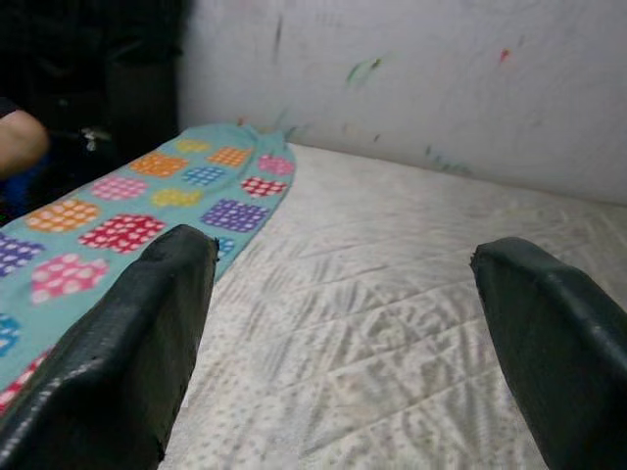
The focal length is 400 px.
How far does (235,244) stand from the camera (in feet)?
2.696

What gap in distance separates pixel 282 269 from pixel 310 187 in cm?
39.0

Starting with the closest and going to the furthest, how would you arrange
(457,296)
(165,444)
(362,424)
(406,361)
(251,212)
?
(165,444) < (362,424) < (406,361) < (457,296) < (251,212)

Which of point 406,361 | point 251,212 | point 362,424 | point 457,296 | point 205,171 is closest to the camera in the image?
point 362,424

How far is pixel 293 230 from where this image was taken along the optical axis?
0.895 m

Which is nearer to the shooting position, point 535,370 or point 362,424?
point 535,370

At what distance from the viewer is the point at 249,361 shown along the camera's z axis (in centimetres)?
57.1

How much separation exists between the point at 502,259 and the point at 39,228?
0.916 meters

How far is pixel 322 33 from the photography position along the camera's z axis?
1271 mm

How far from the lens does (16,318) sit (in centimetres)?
59.6

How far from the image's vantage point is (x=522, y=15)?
112.3cm

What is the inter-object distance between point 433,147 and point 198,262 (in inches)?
53.08

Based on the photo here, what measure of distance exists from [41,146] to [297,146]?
72.6cm

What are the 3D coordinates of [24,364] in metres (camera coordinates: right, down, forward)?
(-0.379, 0.176, 0.529)

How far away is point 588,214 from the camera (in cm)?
116.5

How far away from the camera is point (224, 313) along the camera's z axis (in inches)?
25.47

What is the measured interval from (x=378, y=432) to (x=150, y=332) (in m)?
0.506

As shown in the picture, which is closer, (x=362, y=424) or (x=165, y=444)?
(x=165, y=444)

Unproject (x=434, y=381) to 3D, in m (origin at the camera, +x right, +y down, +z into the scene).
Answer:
(0.173, 0.217, 0.579)

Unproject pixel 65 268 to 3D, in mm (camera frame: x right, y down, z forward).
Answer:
(-435, 67, 704)

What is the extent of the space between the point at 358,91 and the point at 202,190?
634 millimetres

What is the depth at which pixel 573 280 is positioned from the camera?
0.073 metres

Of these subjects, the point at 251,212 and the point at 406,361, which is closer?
the point at 406,361
